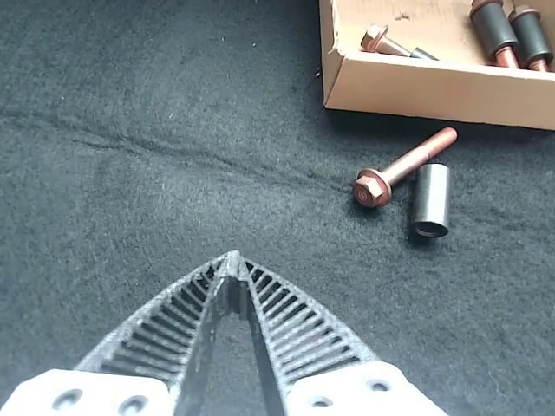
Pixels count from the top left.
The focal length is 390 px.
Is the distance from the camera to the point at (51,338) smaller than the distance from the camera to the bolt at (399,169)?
yes
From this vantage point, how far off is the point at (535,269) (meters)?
Maybe 0.207 meters.
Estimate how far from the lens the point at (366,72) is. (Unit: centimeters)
20.0 centimeters from the camera.
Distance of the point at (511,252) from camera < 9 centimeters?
no
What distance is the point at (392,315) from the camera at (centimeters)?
Close to 18.6 centimeters.
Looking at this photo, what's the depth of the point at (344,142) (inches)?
8.8 inches or so.
